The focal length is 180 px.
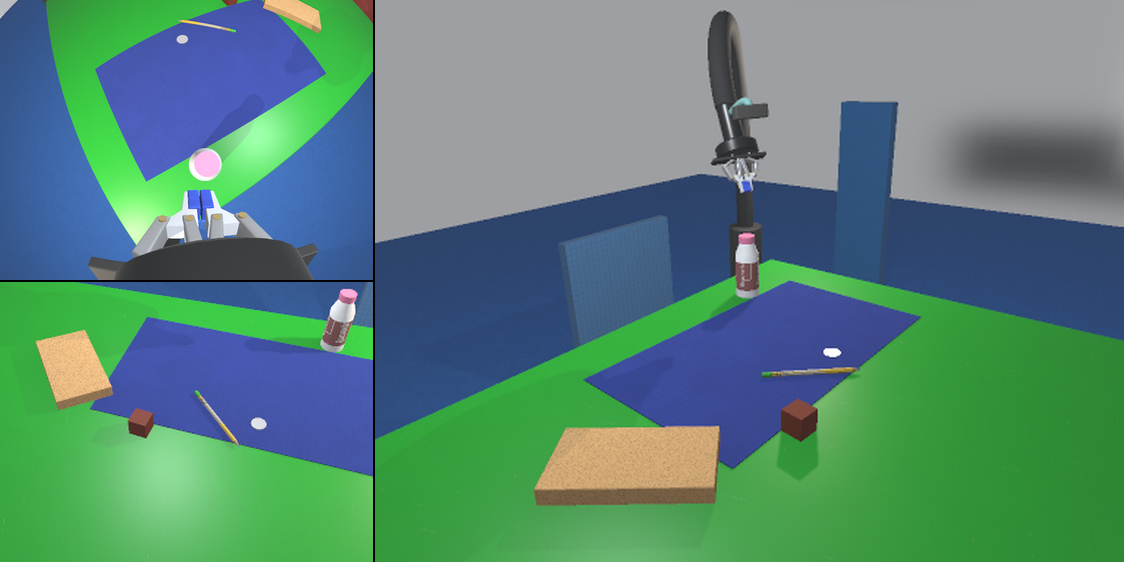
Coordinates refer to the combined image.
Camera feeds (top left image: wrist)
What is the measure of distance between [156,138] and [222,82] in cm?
17.3

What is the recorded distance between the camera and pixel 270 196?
1.050 metres

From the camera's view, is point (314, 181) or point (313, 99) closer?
point (313, 99)

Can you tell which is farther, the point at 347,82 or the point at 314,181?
the point at 314,181

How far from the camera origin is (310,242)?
971 mm

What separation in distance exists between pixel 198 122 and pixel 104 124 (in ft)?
0.624

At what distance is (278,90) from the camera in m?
0.336

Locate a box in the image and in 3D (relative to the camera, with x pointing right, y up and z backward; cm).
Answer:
(295,12), at (30.3, 35.3, -34.6)

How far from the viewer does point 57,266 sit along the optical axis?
3.356 feet

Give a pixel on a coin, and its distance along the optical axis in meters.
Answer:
(182, 39), 0.362 meters

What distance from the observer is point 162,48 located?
0.363 metres

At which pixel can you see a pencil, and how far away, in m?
[208, 25], 0.361 m

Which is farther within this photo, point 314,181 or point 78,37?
point 314,181

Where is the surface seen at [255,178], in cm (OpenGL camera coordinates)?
(12.9, -7.2, -31.5)

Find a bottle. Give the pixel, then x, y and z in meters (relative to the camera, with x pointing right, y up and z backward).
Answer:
(205,163), at (0.022, -0.028, -0.206)

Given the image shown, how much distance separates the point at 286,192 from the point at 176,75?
42.95 inches

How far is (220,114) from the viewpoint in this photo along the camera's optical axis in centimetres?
33.4

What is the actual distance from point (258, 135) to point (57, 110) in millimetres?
1528

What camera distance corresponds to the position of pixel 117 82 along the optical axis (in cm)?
35.6

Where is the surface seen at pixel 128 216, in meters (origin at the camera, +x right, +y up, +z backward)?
(-0.111, -0.147, -0.316)

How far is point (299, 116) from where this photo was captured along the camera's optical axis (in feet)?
1.074
